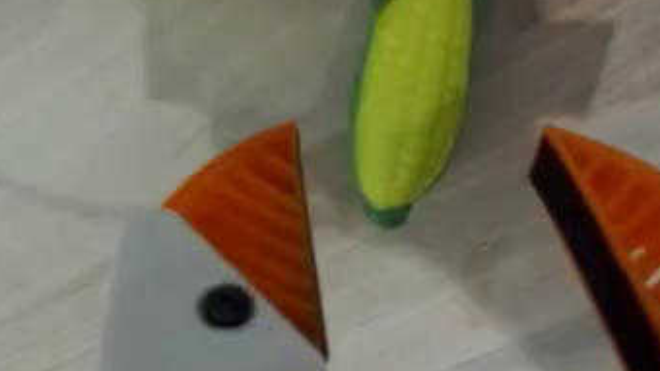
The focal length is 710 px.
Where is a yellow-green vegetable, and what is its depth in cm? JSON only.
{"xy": [416, 67], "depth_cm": 20.8}
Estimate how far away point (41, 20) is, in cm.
22.8
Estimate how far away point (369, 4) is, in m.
0.224
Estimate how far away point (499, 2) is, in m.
0.223
